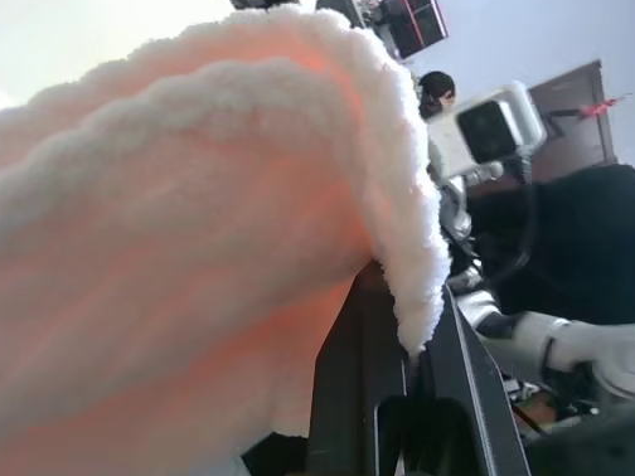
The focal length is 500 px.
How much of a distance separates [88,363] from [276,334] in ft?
0.23

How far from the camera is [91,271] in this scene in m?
0.18

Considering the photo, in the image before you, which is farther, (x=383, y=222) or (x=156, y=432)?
(x=156, y=432)

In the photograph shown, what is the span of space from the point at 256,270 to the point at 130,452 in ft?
0.30

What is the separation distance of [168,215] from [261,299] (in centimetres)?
4.7

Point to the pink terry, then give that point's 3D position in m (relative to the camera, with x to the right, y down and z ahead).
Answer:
(137, 260), at (-0.063, 0.008, 0.179)

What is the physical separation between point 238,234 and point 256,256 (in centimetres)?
1.0

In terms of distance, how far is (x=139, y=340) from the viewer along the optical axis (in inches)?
7.59

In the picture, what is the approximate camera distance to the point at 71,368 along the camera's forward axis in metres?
0.19

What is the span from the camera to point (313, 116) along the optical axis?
15.2 centimetres

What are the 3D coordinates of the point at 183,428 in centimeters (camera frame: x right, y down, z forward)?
(-5.4, 7.8, 20.4)

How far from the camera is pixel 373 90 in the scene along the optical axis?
0.14m

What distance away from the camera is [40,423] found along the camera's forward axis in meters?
0.20

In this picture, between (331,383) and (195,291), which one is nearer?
(331,383)

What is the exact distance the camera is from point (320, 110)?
15.0 centimetres

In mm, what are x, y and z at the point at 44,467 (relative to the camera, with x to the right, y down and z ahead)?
(-107, 91, 199)

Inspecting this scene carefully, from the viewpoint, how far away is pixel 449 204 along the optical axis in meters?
0.38
